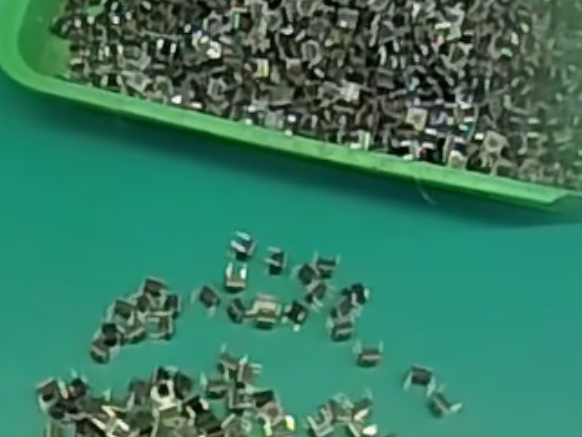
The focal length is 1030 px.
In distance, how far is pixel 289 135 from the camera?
1.073ft

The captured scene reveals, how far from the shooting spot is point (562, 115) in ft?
1.181

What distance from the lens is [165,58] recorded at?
346 mm

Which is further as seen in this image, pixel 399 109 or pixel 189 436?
pixel 399 109

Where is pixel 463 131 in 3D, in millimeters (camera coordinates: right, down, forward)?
(56, -28, 344)

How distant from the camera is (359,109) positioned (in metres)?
0.333

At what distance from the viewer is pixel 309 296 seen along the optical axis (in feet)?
1.055

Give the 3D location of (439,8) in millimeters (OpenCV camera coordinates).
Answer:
(50, -72, 358)

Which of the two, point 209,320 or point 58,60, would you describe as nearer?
point 209,320

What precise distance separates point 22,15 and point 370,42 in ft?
0.376

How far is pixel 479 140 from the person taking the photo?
1.137 feet

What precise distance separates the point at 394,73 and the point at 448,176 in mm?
38

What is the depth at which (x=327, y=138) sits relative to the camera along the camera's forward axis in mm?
329

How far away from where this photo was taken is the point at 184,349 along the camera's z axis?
1.009 feet

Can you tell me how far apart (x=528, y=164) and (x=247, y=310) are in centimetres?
10.7

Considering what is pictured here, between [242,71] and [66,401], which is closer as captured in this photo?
[66,401]

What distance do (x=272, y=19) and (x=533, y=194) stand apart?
0.102 meters

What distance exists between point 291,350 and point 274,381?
1.2 cm

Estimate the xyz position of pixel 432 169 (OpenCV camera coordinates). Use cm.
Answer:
(4.4, -1.5, 32.8)

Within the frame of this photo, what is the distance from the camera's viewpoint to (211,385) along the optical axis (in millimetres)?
302

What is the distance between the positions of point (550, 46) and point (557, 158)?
0.043m
